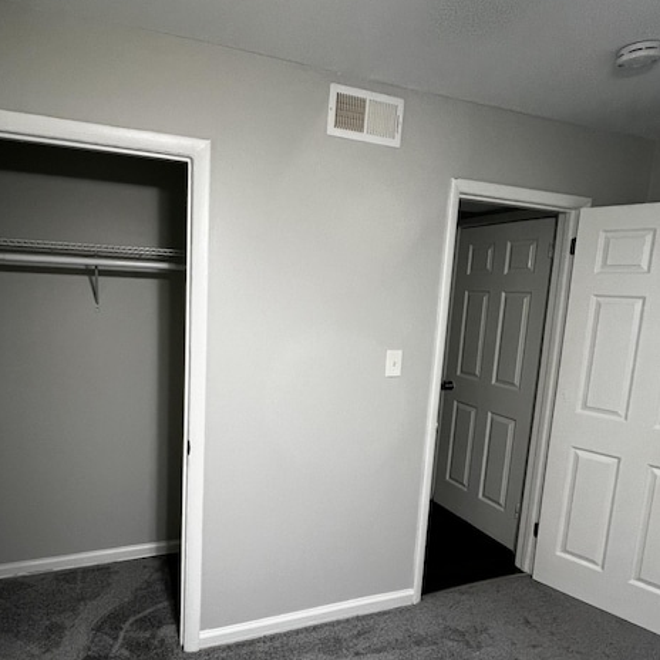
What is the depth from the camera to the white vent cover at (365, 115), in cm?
215.2
